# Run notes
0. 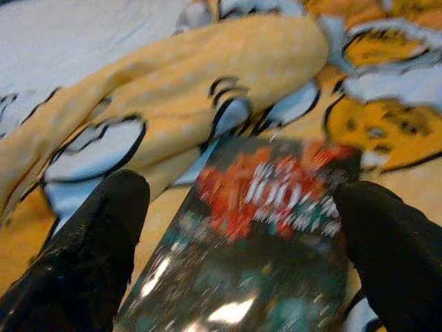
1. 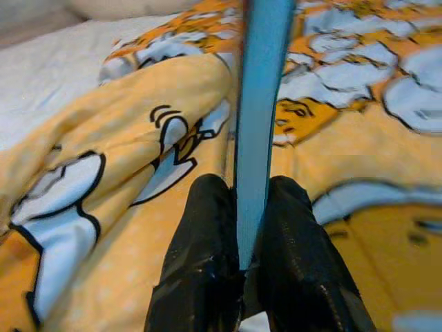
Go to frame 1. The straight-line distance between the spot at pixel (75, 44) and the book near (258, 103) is 125.9cm.
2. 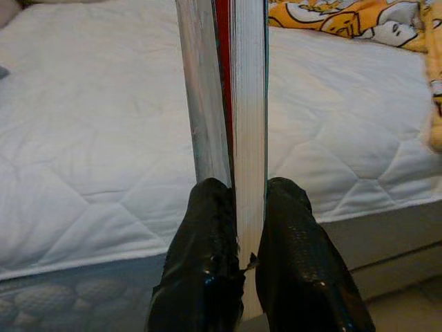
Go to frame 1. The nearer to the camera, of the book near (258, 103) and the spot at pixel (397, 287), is the book near (258, 103).
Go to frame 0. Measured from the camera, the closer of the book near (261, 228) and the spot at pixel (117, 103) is the book near (261, 228).
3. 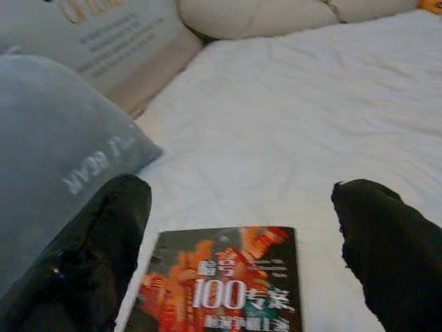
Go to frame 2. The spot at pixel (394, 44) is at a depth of 70.0cm.
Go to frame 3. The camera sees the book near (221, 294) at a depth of 24.3cm.
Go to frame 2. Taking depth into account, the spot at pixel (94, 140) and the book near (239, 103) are 42.6cm apart.
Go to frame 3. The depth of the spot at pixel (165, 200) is 39.0cm.
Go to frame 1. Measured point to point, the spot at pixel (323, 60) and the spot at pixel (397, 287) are 47.8cm apart.
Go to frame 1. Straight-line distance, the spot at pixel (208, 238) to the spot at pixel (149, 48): 56.0cm.
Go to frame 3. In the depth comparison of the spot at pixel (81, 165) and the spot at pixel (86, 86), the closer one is the spot at pixel (81, 165).
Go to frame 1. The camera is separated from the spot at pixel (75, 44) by 109.7cm.
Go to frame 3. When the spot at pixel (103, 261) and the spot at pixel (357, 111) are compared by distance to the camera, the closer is the spot at pixel (103, 261).
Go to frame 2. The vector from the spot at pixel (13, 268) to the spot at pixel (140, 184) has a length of 17.6cm.
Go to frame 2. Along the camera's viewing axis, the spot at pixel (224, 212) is 7.1cm out.
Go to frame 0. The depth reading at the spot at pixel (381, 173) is 26.0cm.
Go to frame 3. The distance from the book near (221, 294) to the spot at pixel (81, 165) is 21.2cm.
